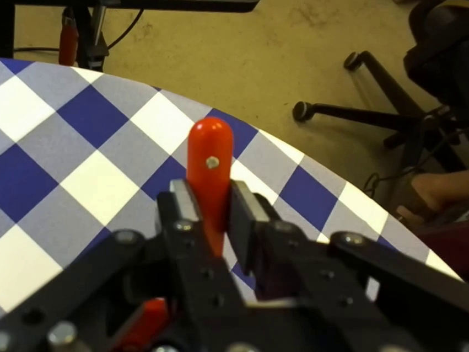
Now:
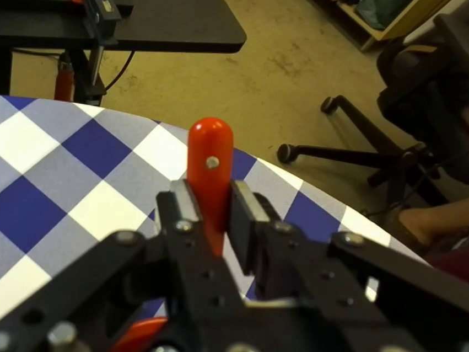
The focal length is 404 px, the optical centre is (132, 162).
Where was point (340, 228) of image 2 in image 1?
[337, 205]
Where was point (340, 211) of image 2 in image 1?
[339, 187]
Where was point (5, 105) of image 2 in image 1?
[1, 69]
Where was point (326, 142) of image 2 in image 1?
[345, 101]
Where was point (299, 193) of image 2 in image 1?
[298, 168]
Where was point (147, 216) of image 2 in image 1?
[139, 188]
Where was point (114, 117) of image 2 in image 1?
[112, 83]
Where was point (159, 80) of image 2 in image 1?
[175, 29]
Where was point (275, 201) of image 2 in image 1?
[272, 176]
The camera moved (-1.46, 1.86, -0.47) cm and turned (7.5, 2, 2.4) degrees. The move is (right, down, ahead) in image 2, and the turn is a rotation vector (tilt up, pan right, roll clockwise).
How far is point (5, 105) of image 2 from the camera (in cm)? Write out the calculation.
In image 1: (1, 69)
Lens distortion: small
Corrected for the turn = (1, 69) rotated by (-7.5, -2, -2.4) degrees = (-15, 128)
Shift in y = 128 - 105 = 23 px
Pixels from centre = 128 - 162 = -34 px
Depth = (focal length * move down - pixels from centre * move ahead) / shift = (404 * 1.86 - (-34) * (-0.47)) / 23 = (751.44 - 15.98) / 23 = 735.46 / 23 = 32.0 cm
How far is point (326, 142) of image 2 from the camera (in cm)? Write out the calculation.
In image 1: (345, 101)
Lens distortion: small
Corrected for the turn = (345, 101) rotated by (-7.5, -2, -2.4) degrees = (323, 147)
Shift in y = 147 - 142 = 5 px, too small to triangulate
Depth: about 168.8 cm
